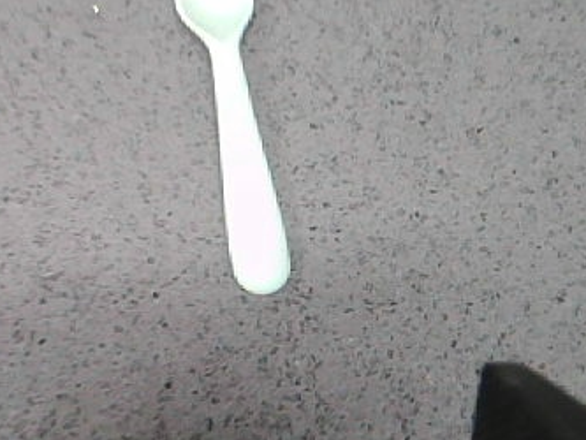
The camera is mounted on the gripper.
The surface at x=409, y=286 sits 332 millimeters from the camera.
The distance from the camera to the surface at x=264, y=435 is 305 millimeters.
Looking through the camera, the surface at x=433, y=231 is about 342 millimeters away.
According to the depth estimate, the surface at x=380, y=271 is 333 millimeters from the camera.
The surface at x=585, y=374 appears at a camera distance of 330 millimeters.
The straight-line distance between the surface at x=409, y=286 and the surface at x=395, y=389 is 40 millimeters.
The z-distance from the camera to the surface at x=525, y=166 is 357 millimeters.
